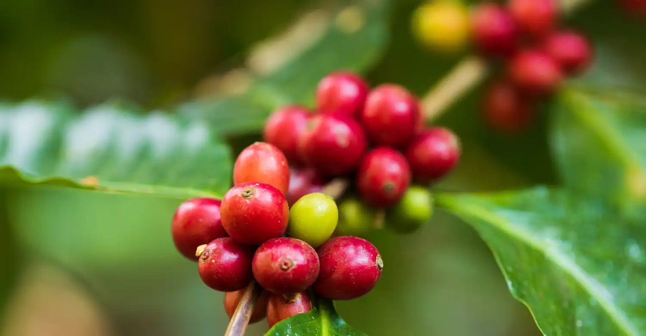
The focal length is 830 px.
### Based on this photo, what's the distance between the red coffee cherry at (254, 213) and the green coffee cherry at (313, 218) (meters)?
That's roughly 0.015 m.

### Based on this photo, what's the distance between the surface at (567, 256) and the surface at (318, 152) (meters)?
That's roughly 0.068 m.

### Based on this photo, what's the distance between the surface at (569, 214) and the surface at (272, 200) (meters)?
That's roughly 0.095 m.

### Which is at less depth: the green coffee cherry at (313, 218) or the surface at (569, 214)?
I'd say the green coffee cherry at (313, 218).

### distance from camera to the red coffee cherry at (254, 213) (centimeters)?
The depth is 17.0 cm.

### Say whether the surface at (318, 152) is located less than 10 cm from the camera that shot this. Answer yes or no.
No.

